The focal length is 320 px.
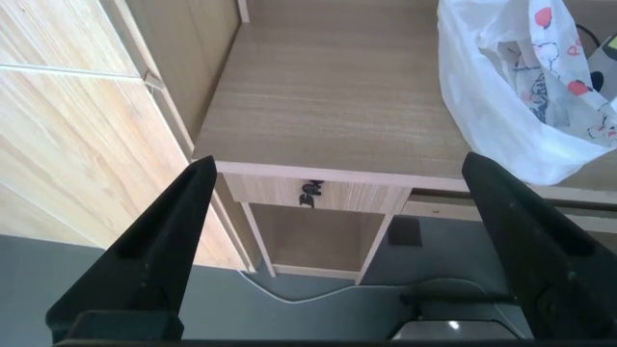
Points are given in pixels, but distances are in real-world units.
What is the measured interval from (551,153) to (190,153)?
48.2 centimetres

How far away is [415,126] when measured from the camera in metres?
0.479

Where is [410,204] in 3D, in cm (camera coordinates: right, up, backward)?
(17.1, -4.0, -53.5)

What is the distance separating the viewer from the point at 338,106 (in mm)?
499

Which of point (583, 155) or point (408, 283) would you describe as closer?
point (583, 155)

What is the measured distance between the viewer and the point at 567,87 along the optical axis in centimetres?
47.2

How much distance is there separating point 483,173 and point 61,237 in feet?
3.935

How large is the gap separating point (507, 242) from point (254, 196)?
1.561ft

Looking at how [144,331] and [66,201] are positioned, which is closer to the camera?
[144,331]

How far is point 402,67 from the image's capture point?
0.553 m

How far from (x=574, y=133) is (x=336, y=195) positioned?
346 mm

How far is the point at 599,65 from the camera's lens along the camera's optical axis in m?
0.503

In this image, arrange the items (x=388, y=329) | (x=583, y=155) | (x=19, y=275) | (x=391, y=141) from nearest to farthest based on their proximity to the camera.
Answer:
(x=583, y=155)
(x=391, y=141)
(x=388, y=329)
(x=19, y=275)

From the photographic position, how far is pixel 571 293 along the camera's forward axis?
75mm

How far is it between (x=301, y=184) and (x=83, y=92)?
31.1cm

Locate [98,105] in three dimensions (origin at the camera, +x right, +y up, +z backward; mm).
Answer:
(-276, 100, -419)

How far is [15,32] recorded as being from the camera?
1.114ft

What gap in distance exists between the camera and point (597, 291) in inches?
2.75

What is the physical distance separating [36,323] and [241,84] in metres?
1.104

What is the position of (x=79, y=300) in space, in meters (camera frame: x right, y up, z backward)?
(-0.050, -0.026, -0.070)

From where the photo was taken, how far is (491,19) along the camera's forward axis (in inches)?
20.99

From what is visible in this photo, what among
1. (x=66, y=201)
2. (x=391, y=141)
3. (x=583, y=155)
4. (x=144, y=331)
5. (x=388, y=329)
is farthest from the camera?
(x=388, y=329)

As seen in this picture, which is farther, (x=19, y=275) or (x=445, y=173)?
(x=19, y=275)
